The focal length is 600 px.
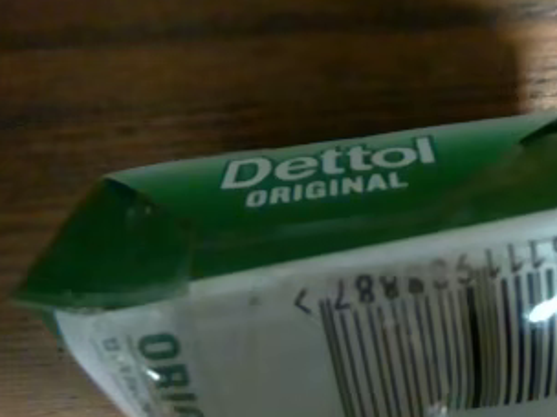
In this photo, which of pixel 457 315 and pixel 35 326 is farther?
pixel 35 326

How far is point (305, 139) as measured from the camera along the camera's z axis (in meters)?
0.08

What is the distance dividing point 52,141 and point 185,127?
18mm

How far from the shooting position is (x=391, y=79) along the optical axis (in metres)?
0.07

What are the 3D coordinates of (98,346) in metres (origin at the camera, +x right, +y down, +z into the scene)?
(-0.016, 0.013, 0.056)

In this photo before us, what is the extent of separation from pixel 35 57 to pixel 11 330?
0.04 m

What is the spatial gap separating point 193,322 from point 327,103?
0.03 m

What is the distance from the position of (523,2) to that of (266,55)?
30mm

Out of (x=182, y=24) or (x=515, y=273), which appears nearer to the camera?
(x=515, y=273)

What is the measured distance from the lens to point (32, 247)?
0.09 m

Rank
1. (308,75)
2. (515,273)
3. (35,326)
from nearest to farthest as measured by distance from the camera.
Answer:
(515,273)
(308,75)
(35,326)

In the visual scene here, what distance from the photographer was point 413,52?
0.230 ft

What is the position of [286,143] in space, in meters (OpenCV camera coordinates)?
(0.001, -0.008, 0.078)

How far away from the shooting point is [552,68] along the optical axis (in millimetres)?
68

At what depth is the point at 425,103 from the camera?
0.236 feet

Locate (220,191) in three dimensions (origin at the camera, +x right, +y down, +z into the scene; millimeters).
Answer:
(-5, -2, 61)

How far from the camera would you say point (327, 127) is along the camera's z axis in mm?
76

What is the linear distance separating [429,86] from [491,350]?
0.03 m

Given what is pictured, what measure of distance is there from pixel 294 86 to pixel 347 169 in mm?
19

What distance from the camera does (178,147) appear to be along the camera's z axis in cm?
8.1

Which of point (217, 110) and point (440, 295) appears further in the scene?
point (217, 110)

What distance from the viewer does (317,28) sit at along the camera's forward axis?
2.80 inches

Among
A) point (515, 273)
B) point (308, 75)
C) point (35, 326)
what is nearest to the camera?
point (515, 273)
